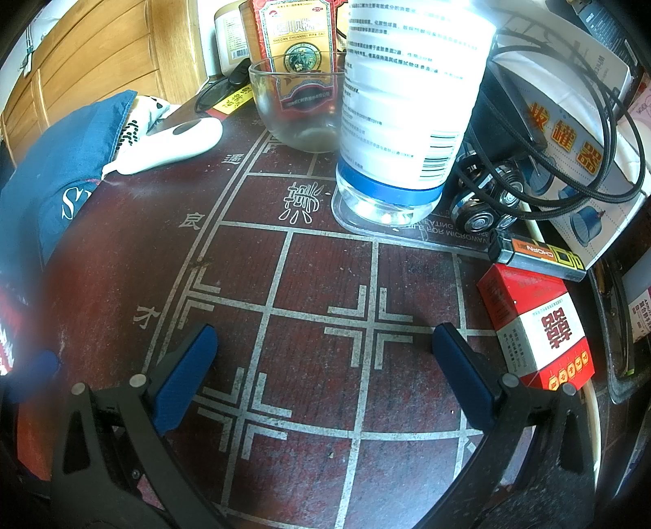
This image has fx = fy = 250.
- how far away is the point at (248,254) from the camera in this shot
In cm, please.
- About 16.2 cm.
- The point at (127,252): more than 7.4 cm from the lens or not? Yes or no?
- Yes.
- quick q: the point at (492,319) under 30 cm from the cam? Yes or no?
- Yes.
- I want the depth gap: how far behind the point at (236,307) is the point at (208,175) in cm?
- About 6.8 cm.
